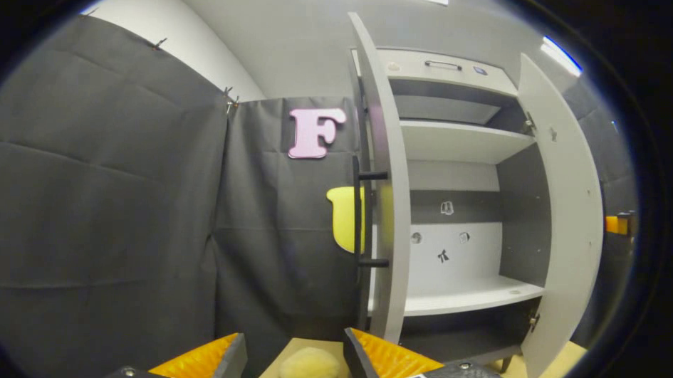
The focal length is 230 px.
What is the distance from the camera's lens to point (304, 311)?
0.869 m

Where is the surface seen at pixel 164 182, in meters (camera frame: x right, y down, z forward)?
(-0.645, -0.052, 0.691)

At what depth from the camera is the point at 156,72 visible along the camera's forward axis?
630mm

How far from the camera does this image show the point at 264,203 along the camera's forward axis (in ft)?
3.275

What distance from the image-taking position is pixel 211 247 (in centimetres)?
90.3

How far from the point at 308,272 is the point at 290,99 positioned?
43.13 inches

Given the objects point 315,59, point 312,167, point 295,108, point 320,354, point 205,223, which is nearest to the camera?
point 320,354

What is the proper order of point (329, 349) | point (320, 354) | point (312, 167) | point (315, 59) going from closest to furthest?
point (320, 354) → point (329, 349) → point (312, 167) → point (315, 59)

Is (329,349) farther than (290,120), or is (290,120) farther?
(290,120)

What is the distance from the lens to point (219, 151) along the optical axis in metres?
1.085

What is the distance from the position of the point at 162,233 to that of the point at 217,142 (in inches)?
25.22

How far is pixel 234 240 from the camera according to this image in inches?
36.59

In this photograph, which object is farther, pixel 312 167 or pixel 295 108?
pixel 295 108

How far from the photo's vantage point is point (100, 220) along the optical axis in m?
0.389

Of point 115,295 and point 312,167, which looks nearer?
point 115,295

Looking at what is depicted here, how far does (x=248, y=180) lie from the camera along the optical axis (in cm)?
103.9

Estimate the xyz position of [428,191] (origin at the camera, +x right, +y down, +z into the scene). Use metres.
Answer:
(0.324, 0.000, 0.758)

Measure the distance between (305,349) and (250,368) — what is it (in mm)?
569

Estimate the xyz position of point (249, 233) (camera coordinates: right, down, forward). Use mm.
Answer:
(-387, 221, 946)

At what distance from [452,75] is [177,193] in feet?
3.547

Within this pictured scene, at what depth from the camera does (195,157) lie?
0.889 meters

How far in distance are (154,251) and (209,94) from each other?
964 mm

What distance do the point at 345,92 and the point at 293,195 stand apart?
272.1cm
